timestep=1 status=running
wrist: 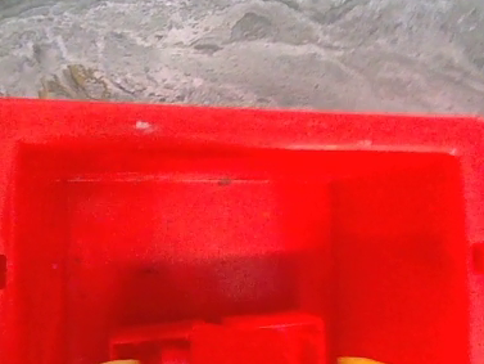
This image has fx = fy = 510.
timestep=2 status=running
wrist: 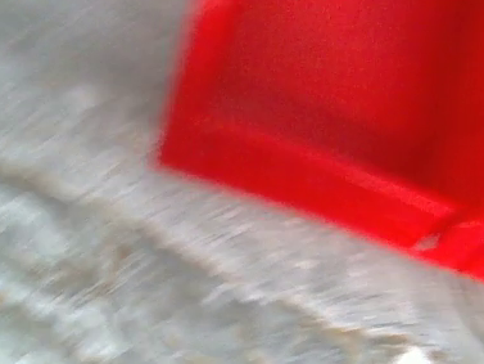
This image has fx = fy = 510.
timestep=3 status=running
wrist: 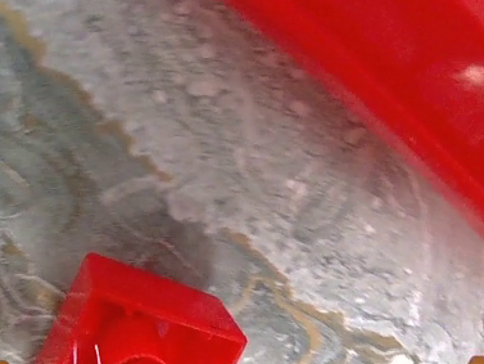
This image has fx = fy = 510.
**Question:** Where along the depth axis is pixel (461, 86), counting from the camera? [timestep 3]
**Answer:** around 3 in

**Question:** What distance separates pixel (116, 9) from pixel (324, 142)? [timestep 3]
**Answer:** around 2 in

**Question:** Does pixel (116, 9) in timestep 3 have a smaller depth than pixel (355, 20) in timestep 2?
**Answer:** yes

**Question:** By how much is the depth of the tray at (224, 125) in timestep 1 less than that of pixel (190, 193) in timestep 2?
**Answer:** 4 in

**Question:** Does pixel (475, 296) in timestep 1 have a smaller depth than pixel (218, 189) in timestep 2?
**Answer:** yes

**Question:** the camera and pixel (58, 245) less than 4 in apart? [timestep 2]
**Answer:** no

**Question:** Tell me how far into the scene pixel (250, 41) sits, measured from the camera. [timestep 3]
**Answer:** around 4 in

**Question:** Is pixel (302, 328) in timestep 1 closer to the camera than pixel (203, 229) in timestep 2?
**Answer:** yes

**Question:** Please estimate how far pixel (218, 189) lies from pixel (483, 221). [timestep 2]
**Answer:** around 4 in

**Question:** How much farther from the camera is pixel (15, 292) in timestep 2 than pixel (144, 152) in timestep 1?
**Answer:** 3 in

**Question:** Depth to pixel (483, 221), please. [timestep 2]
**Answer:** around 7 in

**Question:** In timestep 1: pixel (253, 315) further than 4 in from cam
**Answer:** yes

